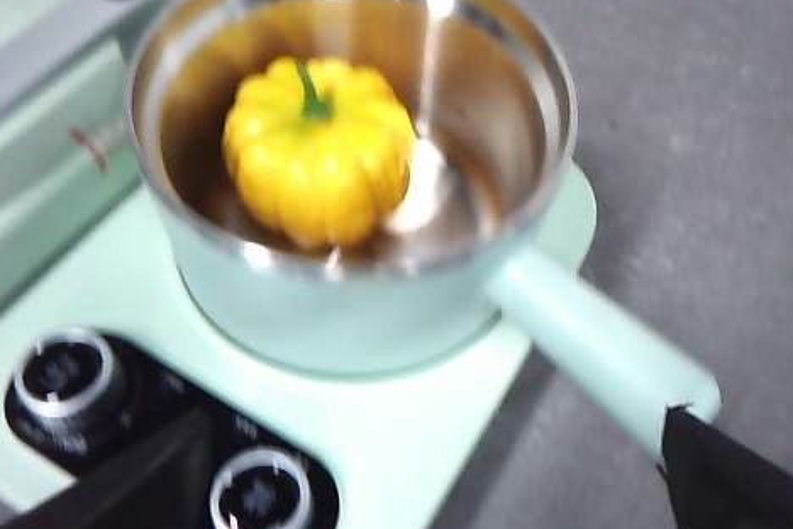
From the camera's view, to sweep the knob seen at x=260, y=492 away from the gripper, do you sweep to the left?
yes
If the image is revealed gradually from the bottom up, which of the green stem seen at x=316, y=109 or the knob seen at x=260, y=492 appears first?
the knob
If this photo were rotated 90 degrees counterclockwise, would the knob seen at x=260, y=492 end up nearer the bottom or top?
bottom
